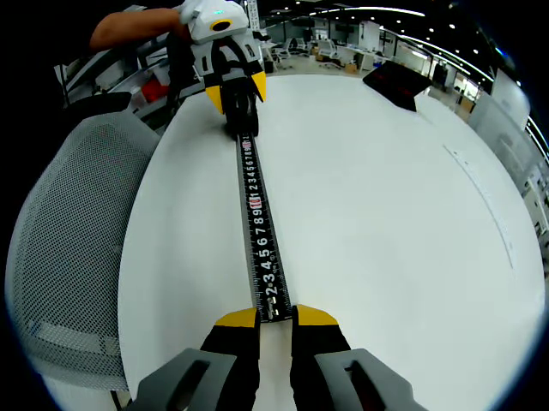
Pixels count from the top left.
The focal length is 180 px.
How far off is the spot at pixel <208, 89> from whoever took this picture? Round it. Reply in plain English.
Answer:
Roughly 8 inches from the viewpoint.
From this vantage point, how far off is the spot at pixel <287, 288>? Round it. Reply in plain English.
Answer:
5 inches, roughly.
Of the spot at pixel <208, 330> and the spot at pixel <133, 283>, which one is farther from the camera? Reply in plain English.
Answer:
The spot at pixel <133, 283>, by depth.
Range to the spot at pixel <382, 127>? Round it. Reply in plain English.
Answer:
About 10 inches.
checking depth order, the spot at pixel <209, 291> or the spot at pixel <216, 243> nearer the camera? Reply in plain English.
Answer:
The spot at pixel <209, 291> is closer to the camera.
